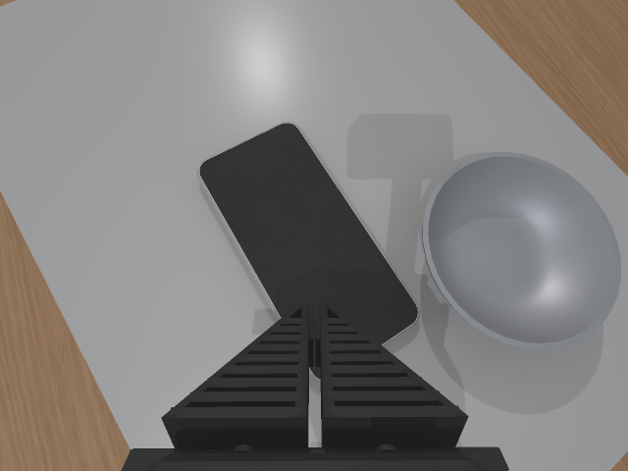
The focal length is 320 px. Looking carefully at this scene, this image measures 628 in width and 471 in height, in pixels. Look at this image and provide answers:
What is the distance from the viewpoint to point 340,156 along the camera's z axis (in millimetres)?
213

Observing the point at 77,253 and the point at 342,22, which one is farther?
the point at 342,22

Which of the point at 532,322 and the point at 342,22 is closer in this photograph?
the point at 532,322

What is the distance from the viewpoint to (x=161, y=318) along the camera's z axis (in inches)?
7.04

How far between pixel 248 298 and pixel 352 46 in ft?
0.643

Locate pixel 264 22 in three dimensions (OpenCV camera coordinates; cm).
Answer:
(-3.7, -15.9, 24.0)

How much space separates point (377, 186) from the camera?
209mm

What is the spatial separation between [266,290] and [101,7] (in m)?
0.241

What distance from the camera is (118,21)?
0.232m

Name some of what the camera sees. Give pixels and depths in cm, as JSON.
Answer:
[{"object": "phone", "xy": [304, 235], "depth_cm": 18.8}, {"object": "bowl", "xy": [521, 250], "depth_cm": 19.9}]

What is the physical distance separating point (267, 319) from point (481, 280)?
12.8 cm

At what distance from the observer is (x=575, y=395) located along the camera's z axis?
181mm

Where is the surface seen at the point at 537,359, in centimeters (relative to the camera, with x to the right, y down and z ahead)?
(12.9, 7.2, 18.5)

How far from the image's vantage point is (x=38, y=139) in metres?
0.203

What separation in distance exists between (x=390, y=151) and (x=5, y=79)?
260 mm

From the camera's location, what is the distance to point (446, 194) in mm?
191

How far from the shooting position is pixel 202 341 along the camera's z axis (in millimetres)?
177

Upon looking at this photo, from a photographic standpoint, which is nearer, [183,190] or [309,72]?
[183,190]
